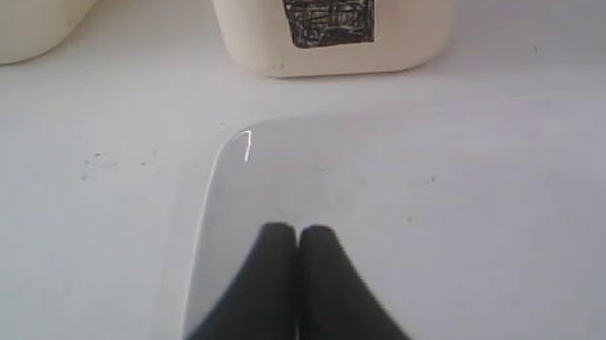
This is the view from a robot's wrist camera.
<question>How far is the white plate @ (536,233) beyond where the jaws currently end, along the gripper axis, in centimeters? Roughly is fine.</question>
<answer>~17cm.</answer>
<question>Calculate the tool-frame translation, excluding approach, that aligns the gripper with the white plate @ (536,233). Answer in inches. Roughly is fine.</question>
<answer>Right by 5in and down by 4in.</answer>
